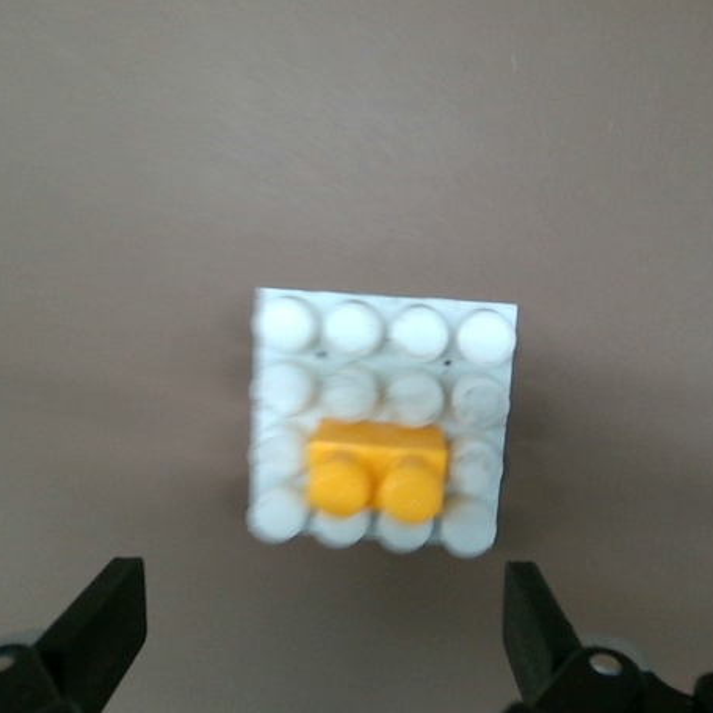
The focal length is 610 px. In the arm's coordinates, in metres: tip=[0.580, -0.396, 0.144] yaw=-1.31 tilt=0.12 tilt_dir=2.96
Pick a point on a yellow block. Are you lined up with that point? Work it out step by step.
Yellow block: at (376, 467)
Spot straight below the gripper: (356, 425)
Offset right in the image ≈ 0.011 m
Offset up in the image ≈ -0.014 m
Image right, in the arm's axes = (cos(yaw), sin(yaw)) = (cos(-1.31), sin(-1.31)) = (0.258, -0.966)
Image up, in the arm's axes = (-sin(yaw), cos(yaw)) = (0.966, 0.258)
Move = offset right × image right + offset up × image up = 0.011 × (0.258, -0.966) + (-0.014) × (0.966, 0.258) = (-0.011, -0.014) m
Target = tip + move = (0.580, -0.396) + (-0.011, -0.014) = (0.569, -0.410) m
Distance to move = √((-0.011)² + (-0.014)²) = 0.018 m
Lined up (within 0.02 m)? 0.018 < 0.02, so yes
